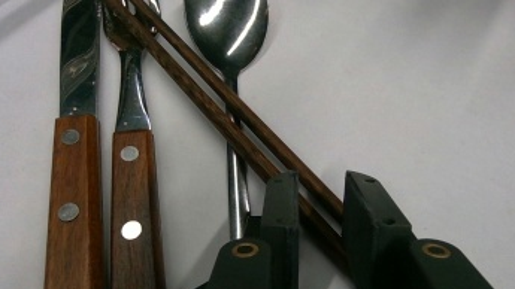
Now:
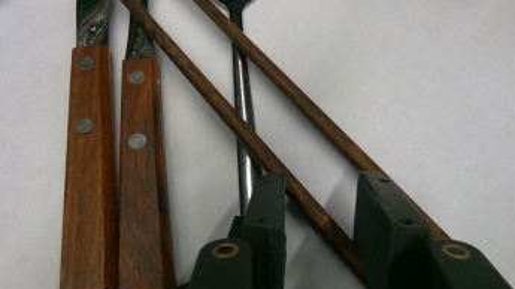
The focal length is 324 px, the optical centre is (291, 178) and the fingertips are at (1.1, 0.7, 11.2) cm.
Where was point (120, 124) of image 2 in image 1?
[110, 207]
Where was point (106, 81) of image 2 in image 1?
[94, 155]
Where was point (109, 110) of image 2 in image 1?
[98, 190]
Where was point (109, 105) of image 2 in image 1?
[97, 183]
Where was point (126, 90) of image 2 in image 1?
[117, 168]
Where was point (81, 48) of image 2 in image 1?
[66, 119]
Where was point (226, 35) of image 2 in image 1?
[221, 99]
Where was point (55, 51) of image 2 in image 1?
[34, 118]
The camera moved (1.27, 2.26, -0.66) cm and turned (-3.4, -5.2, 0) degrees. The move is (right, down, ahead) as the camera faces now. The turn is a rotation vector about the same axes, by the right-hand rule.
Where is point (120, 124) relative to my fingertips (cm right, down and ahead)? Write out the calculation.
Match in image 1: (110, 207)
Lens distortion: small
Corrected for the turn = (110, 207) rotated by (3.4, 5.2, 0) degrees = (147, 187)
Parallax in y = 187 - 124 = 63 px
Pixels from centre = 187 - 178 = 9 px
Depth = (focal length * move down - pixels from centre * move ahead) / parallax = (324 * 2.26 - 9 * (-0.66)) / 63 = (732.24 - (-5.94)) / 63 = 738.18 / 63 = 11.7 cm
Right of the camera = (x - centre x) * depth / focal length = (120 - 291) * 11.7 / 324 = -6.2 cm
Down from the camera = (y - centre y) * depth / focal length = (124 - 178) * 11.7 / 324 = -1.9 cm
From the fingertips = (right, down, depth) - fingertips = (-6.2, -1.9, 11.7) - (1.1, 0.7, 11.2) = (-7.3, -2.6, 0.5) cm
If I closed now, would that point be between the fingertips? no
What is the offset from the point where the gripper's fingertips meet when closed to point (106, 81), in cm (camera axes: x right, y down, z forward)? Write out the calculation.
Match in image 1: (94, 155)
Lens distortion: small
Corrected for the turn = (94, 155) rotated by (3.4, 5.2, 0) degrees = (131, 137)
Parallax in y = 137 - 81 = 56 px
Pixels from centre = 137 - 178 = -41 px
Depth = (focal length * move down - pixels from centre * move ahead) / parallax = (324 * 2.26 - (-41) * (-0.66)) / 56 = (732.24 - 27.06) / 56 = 705.18 / 56 = 12.6 cm
Right of the camera = (x - centre x) * depth / focal length = (106 - 291) * 12.6 / 324 = -7.2 cm
Down from the camera = (y - centre y) * depth / focal length = (81 - 178) * 12.6 / 324 = -3.8 cm
From the fingertips = (right, down, depth) - fingertips = (-7.2, -3.8, 12.6) - (1.1, 0.7, 11.2) = (-8.3, -4.5, 1.4) cm
If I closed now, would that point be between the fingertips? no
